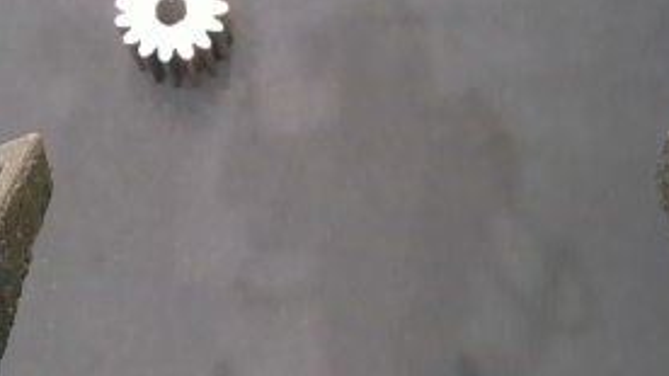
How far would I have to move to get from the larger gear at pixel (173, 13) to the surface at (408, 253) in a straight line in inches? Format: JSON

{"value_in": 6}

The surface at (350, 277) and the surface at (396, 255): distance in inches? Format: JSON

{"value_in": 1}

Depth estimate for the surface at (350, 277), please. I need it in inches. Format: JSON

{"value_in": 14}

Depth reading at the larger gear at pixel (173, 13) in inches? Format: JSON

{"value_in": 14}

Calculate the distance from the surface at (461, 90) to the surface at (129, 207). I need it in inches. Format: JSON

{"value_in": 7}

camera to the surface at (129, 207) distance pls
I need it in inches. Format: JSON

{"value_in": 14}

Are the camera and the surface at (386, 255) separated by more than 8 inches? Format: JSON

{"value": true}

